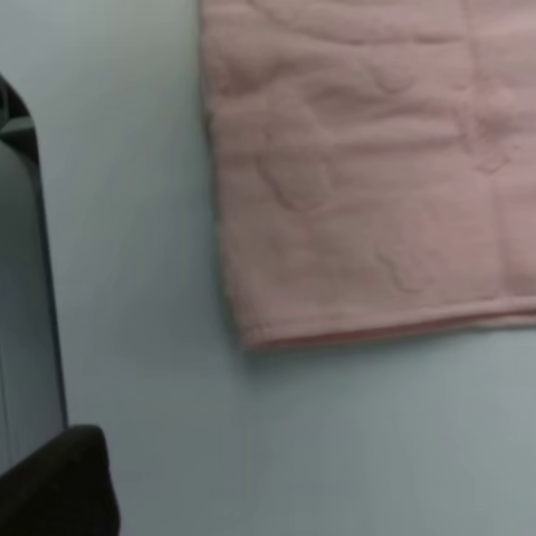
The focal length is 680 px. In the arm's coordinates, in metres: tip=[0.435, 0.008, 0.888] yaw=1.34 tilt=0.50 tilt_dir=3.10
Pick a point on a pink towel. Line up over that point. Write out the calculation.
Pink towel: at (436, 164)
Where the gripper would land: (385, 383)
Gap right in the picture ≈ 0.022 m
Gap up in the picture ≈ 0.087 m
Picture right, in the arm's axes = (cos(yaw), sin(yaw)) = (cos(1.34), sin(1.34)) = (0.229, 0.973)
Picture up, in the arm's axes = (-sin(yaw), cos(yaw)) = (-0.973, 0.229)
Move = gap right · picture right + gap up · picture up = 0.022 · (0.229, 0.973) + 0.087 · (-0.973, 0.229) = (-0.080, 0.041) m
Target = tip + move = (0.435, 0.008) + (-0.080, 0.041) = (0.355, 0.049) m
Length of the move = √((-0.080)² + 0.041²) = 0.090 m
Lined up to begin with (within 0.02 m)? 0.090 ≥ 0.02, so no
